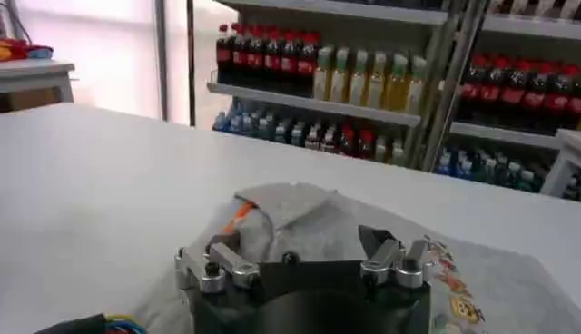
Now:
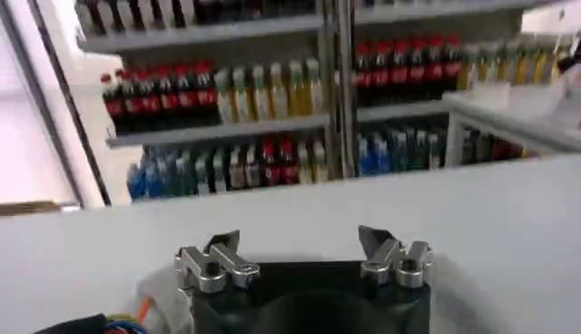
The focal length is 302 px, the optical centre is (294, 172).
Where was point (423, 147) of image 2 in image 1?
[513, 179]
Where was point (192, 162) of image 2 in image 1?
[273, 125]
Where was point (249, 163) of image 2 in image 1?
[325, 141]
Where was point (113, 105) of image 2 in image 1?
[223, 53]
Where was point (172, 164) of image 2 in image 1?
[255, 122]
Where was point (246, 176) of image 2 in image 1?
hidden
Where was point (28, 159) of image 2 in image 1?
[138, 85]
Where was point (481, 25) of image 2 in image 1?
out of view
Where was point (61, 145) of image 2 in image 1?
[165, 80]
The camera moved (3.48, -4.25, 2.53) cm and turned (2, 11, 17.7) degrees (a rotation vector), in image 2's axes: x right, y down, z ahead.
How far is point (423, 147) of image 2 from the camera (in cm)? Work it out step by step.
Same point in image 1: (513, 179)
Lens distortion: small
Without the rotation = (513, 179) rotated by (-2, -11, -17.7) degrees = (429, 137)
Disparity in y = 137 - 147 = -10 px
Pixels from centre = 137 - 172 = -35 px
Depth = (focal length · move down - pixels from centre · move ahead) / disparity = (302 · (-4.25) - (-35) · 2.53) / (-10) = (-1283.5 - (-88.55)) / (-10) = -1194.95 / (-10) = 119.5 cm
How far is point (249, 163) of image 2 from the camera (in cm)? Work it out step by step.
Same point in image 1: (325, 141)
Lens distortion: small
Without the rotation = (325, 141) rotated by (-2, -11, -17.7) degrees = (258, 152)
Disparity in y = 152 - 163 = -11 px
Pixels from centre = 152 - 172 = -20 px
Depth = (focal length · move down - pixels from centre · move ahead) / disparity = (302 · (-4.25) - (-20) · 2.53) / (-11) = (-1283.5 - (-50.6)) / (-11) = -1232.9 / (-11) = 112.1 cm
